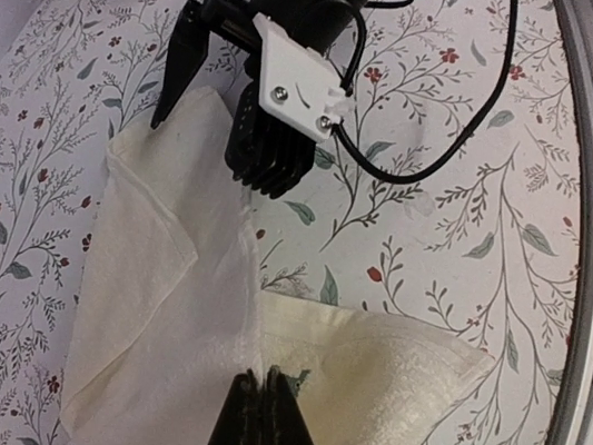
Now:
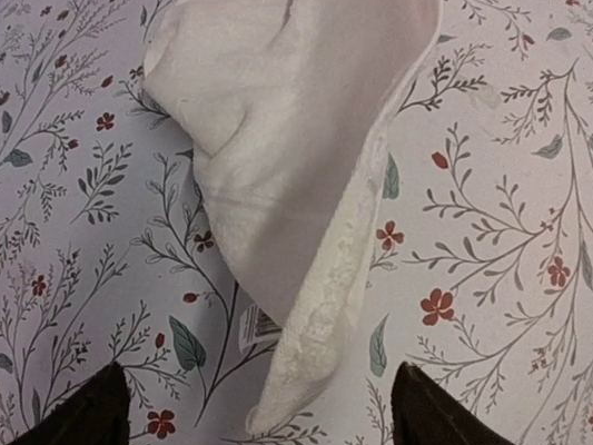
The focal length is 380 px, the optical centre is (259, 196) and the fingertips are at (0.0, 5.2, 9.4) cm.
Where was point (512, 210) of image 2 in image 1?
[440, 312]
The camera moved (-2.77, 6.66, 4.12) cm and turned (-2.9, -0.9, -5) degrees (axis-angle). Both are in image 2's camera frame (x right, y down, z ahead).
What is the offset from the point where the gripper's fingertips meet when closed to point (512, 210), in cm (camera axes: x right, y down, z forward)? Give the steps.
Match in image 1: (440, 312)
Lens distortion: too large to triangulate
Estimated depth ≈ 18.2 cm
Right of the camera ≈ 14.3 cm
Down from the camera ≈ 0.8 cm
Offset = (right, down, depth) - fingertips = (14.3, 0.8, 18.2) - (0.0, 5.2, 9.4) = (14.3, -4.4, 8.8) cm
Would the fingertips close on that exact spot? no
